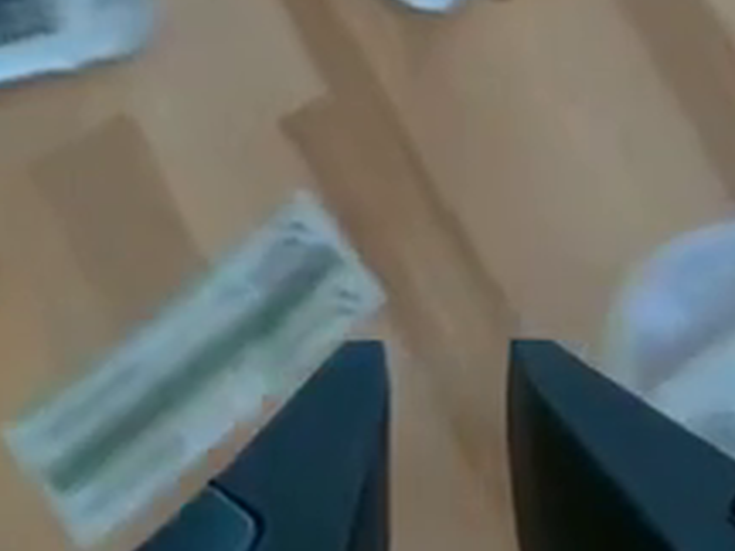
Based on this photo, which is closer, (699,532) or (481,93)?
(699,532)

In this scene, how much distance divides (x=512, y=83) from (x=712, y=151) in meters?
0.047

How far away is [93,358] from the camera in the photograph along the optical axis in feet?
0.839

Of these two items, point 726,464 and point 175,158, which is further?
point 175,158

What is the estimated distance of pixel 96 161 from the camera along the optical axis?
26.2 centimetres

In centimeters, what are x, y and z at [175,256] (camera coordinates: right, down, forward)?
(-4.4, -0.5, 25.7)

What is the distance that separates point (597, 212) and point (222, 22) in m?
0.099

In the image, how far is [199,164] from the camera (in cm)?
25.9

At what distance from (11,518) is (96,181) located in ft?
0.260

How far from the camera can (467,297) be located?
24.7cm

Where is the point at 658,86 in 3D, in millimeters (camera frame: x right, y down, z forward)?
(66, -43, 249)

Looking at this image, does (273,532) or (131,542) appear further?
(131,542)

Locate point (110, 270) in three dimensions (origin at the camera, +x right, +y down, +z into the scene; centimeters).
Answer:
(-6.0, -0.2, 25.8)

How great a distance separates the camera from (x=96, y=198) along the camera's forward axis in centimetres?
26.1

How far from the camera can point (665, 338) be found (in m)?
0.237

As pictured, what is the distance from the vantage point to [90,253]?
26.0cm

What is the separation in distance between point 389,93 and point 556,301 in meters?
0.061

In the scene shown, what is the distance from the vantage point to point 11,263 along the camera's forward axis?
10.30 inches

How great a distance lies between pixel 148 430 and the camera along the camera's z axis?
25.2 cm

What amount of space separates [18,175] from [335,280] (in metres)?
0.082
